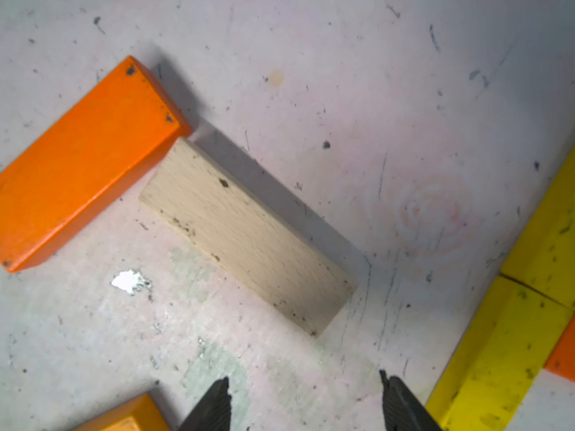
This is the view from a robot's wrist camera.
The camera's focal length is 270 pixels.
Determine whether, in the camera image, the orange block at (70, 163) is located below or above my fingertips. above
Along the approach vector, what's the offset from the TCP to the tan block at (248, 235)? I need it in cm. ~3.5 centimetres
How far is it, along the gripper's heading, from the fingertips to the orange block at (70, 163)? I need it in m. ~0.042 metres
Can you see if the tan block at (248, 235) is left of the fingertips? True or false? true
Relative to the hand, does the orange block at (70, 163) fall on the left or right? left
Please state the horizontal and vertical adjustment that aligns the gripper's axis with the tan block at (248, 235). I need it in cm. 2.1 centimetres left, 3.8 centimetres up
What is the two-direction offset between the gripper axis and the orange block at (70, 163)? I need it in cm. 8.8 centimetres left, 6.4 centimetres up
